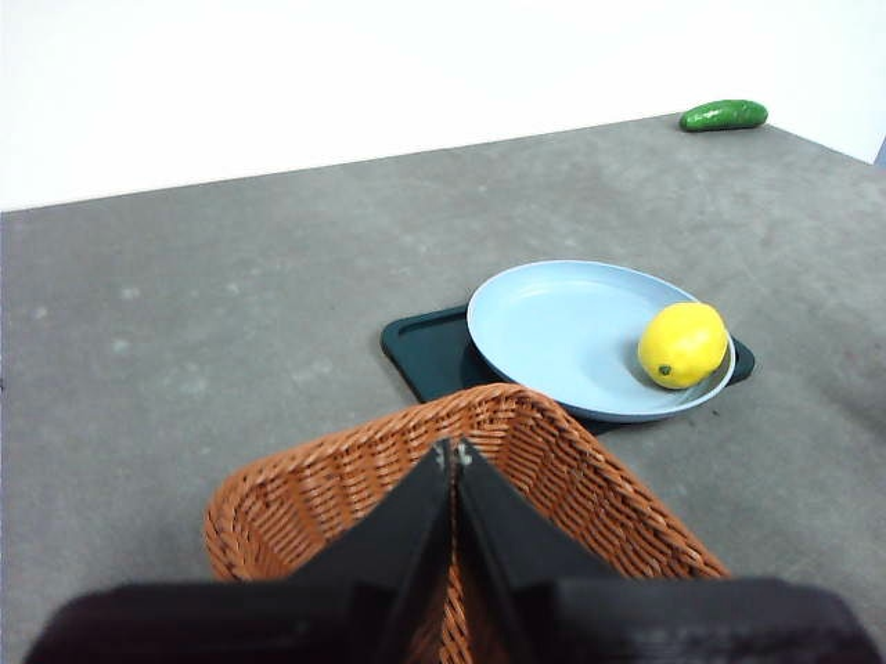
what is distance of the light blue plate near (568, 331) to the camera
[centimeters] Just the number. 52.6
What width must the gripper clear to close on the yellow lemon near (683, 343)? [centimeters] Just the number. 6.5
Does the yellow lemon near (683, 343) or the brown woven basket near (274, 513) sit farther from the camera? yellow lemon
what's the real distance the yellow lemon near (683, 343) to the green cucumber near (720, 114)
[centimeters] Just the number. 67.3
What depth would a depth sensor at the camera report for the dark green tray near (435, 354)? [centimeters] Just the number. 48.7
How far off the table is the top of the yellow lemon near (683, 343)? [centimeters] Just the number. 5.8
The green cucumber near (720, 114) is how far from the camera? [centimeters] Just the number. 96.9
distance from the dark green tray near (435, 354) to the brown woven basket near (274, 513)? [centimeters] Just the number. 20.5
